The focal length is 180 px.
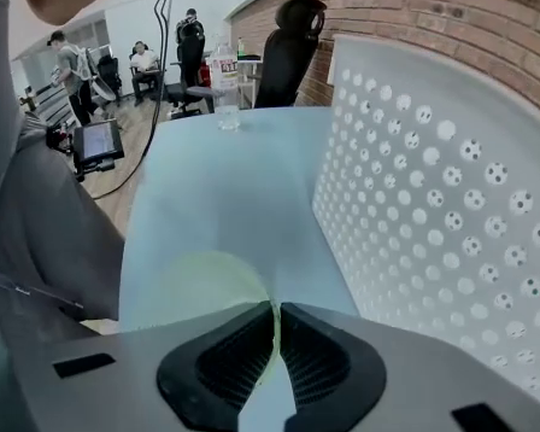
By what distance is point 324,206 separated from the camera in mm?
228

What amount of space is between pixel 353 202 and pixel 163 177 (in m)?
0.32

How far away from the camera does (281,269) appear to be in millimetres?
219

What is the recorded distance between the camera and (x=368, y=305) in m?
0.17

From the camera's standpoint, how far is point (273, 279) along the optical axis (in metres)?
0.21

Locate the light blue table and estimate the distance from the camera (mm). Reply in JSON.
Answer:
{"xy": [216, 180], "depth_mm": 315}

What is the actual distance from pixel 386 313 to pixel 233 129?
1.537 ft

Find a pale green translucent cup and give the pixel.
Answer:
[194, 279]

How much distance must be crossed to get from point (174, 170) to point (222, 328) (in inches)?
12.96

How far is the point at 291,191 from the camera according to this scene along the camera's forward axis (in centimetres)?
30.3

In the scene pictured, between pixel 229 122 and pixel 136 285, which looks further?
pixel 229 122

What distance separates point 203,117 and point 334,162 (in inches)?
17.77

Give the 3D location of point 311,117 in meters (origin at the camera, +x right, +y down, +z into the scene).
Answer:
(0.124, -0.297, 0.502)

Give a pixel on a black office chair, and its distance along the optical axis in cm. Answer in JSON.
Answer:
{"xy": [287, 41], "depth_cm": 63.6}

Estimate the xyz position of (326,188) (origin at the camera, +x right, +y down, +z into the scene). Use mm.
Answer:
(69, -33, 216)

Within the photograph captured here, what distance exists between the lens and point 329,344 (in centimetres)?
6.6

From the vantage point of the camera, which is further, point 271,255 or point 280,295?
point 271,255

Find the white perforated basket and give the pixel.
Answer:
[469,217]

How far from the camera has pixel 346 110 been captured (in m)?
0.14

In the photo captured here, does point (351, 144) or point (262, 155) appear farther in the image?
point (262, 155)

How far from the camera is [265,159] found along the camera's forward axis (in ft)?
1.17
